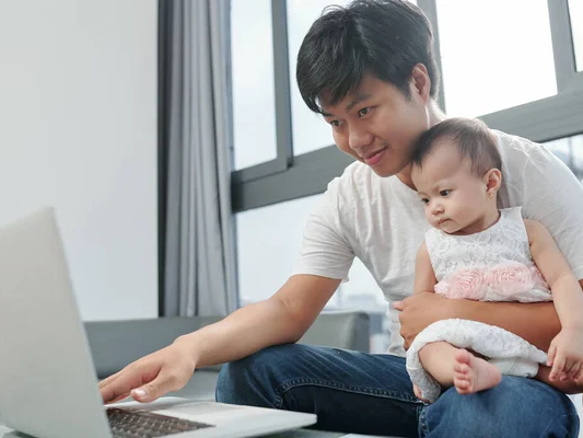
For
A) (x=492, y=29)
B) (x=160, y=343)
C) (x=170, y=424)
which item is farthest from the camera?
(x=160, y=343)

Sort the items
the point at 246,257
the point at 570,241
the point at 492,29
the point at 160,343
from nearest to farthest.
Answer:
the point at 570,241
the point at 492,29
the point at 160,343
the point at 246,257

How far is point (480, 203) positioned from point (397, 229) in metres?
0.23

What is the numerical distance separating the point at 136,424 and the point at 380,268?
0.67 metres

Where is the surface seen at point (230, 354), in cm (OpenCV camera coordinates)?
(-11, 25, 115)

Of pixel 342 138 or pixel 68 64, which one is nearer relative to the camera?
pixel 342 138

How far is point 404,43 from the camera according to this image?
3.90 ft

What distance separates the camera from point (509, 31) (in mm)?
2053

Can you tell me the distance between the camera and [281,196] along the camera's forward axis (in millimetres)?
2738

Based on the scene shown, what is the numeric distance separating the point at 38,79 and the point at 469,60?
1830mm

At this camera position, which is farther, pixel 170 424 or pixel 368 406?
pixel 368 406

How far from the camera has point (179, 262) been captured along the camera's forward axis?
10.3 feet

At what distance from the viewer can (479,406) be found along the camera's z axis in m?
0.86

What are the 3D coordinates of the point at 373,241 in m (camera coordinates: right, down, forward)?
(0.17, 0.05, 1.29)

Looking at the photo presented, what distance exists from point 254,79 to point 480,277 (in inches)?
90.7

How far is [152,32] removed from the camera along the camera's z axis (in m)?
3.18

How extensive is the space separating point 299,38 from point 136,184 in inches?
41.3

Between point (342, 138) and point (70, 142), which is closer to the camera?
point (342, 138)

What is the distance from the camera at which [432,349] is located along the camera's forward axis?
94 cm

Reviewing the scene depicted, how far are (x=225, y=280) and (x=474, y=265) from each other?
1.92 meters

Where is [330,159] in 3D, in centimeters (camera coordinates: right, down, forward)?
(16, -24, 248)

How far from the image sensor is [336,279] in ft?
4.33

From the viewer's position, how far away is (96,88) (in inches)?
115
